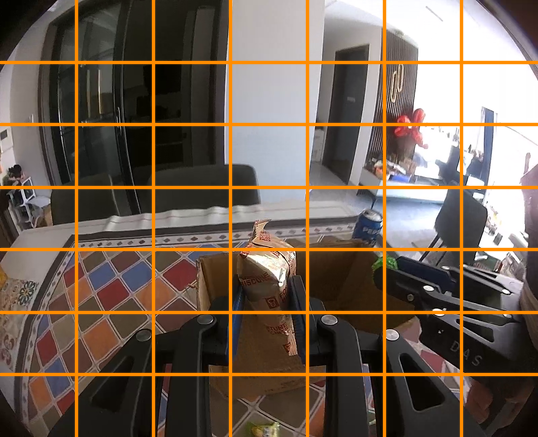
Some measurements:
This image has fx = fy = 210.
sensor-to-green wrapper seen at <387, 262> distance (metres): 0.14
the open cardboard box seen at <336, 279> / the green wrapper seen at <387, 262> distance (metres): 0.19
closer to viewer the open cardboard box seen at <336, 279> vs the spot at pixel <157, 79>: open cardboard box seen at <336, 279>
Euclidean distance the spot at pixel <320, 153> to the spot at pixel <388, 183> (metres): 1.65
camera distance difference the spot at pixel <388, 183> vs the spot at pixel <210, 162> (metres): 0.64
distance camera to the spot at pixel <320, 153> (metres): 3.40
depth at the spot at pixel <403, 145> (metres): 2.07
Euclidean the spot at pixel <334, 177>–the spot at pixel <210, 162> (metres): 2.19
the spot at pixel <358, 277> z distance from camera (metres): 0.29
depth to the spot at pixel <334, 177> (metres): 2.99
